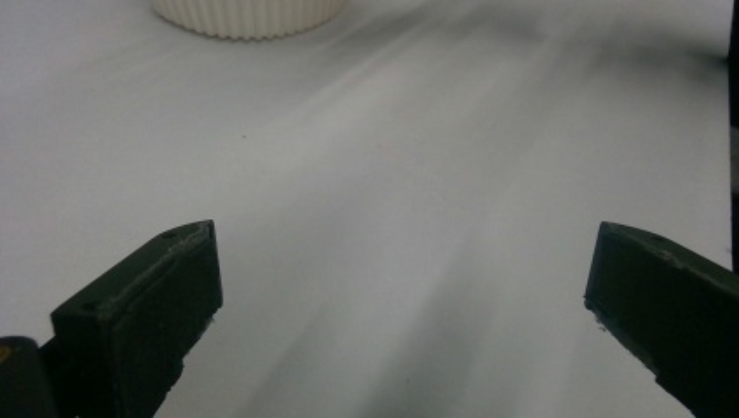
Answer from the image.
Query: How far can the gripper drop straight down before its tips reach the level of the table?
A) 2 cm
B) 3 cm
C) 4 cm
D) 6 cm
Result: C
